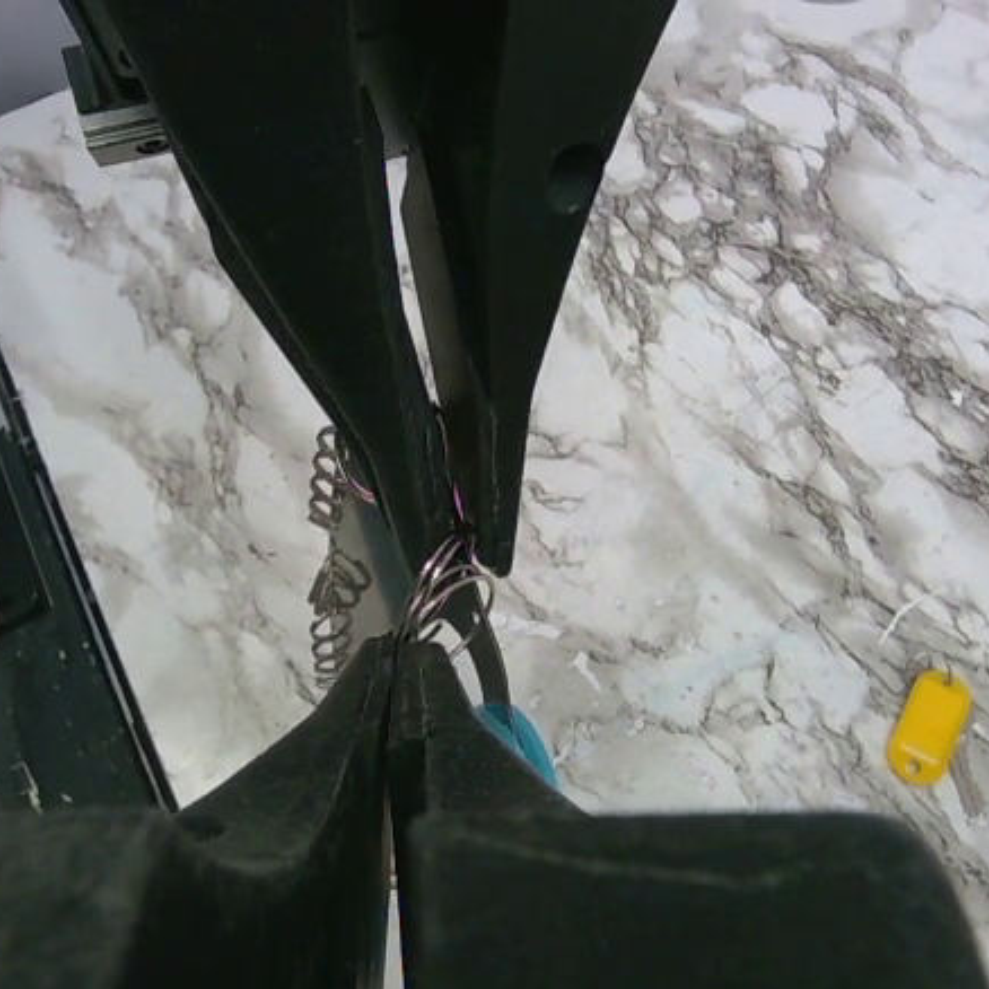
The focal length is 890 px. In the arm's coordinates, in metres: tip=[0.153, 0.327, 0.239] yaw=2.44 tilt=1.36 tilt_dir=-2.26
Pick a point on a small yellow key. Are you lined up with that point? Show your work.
Small yellow key: pixel (940, 701)
Spot straight below the gripper: (462, 855)
Offset right in the picture ~ 0.193 m
Offset up in the picture ~ 0.052 m
Picture right, in the arm's axes = (cos(yaw), sin(yaw)) = (cos(2.44), sin(2.44)) = (-0.764, 0.645)
Picture up, in the arm's axes = (-sin(yaw), cos(yaw)) = (-0.645, -0.764)
Move = offset right * picture right + offset up * picture up = 0.193 * (-0.764, 0.645) + 0.052 * (-0.645, -0.764) = (-0.181, 0.085) m
Target = tip + move = (0.153, 0.327) + (-0.181, 0.085) = (-0.028, 0.412) m
Length of the move = sqrt((-0.181)**2 + 0.085**2) = 0.200 m
Lined up (within 0.02 m)? 0.200 >= 0.02, so no
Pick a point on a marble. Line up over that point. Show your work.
Marble: pixel (845, 434)
Spot straight below the gripper: (462, 855)
Offset right in the picture ~ 0.184 m
Offset up in the picture ~ 0.180 m
Picture right, in the arm's axes = (cos(yaw), sin(yaw)) = (cos(2.44), sin(2.44)) = (-0.764, 0.645)
Picture up, in the arm's axes = (-sin(yaw), cos(yaw)) = (-0.645, -0.764)
Move = offset right * picture right + offset up * picture up = 0.184 * (-0.764, 0.645) + 0.180 * (-0.645, -0.764) = (-0.257, -0.019) m
Target = tip + move = (0.153, 0.327) + (-0.257, -0.019) = (-0.104, 0.308) m
Length of the move = sqrt((-0.257)**2 + (-0.019)**2) = 0.258 m
Already lined up (within 0.02 m)? 0.258 >= 0.02, so no
